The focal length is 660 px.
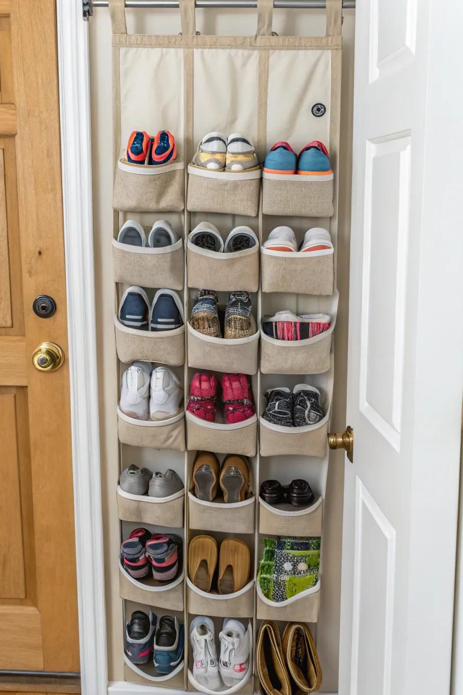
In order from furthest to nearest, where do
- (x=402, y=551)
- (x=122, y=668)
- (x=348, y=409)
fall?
1. (x=122, y=668)
2. (x=348, y=409)
3. (x=402, y=551)

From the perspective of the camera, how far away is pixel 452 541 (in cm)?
90

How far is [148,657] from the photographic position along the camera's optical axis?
1892mm

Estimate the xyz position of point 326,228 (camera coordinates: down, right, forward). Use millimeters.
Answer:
(-307, 244, 1713)

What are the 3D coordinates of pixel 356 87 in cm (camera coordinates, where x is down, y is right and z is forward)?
(-50, 24, 127)

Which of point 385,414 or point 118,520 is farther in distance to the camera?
point 118,520

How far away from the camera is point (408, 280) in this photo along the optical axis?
93cm

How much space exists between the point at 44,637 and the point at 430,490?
1537 mm

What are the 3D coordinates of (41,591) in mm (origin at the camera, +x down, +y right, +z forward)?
(727, -565, 1966)

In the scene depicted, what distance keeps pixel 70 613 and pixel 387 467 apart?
1.32 meters

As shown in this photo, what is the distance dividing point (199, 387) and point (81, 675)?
97 cm

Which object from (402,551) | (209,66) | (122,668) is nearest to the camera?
(402,551)

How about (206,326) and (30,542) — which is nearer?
(206,326)

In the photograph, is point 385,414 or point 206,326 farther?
point 206,326

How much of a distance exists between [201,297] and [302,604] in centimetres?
88

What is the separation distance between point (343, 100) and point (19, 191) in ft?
2.93

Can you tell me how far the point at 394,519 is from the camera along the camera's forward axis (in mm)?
1003

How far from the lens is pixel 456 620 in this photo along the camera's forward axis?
0.91m

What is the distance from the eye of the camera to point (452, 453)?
88 centimetres

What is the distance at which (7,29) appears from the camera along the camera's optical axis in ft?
5.70

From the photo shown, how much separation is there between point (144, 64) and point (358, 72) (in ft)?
2.14

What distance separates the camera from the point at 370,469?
3.83 ft

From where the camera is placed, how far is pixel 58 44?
170 cm
